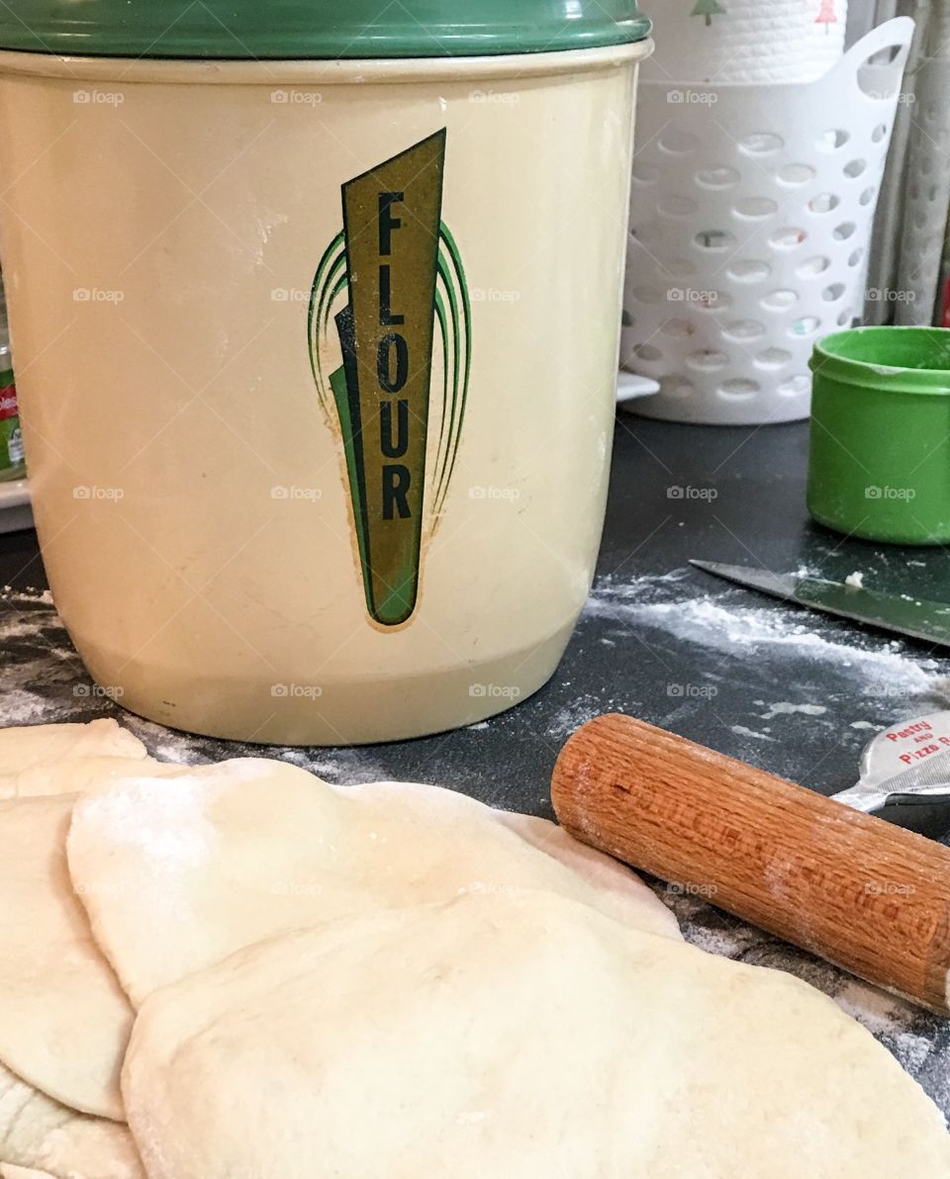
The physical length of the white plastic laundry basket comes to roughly 0.9 feet.
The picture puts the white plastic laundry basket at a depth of 4.0 feet.
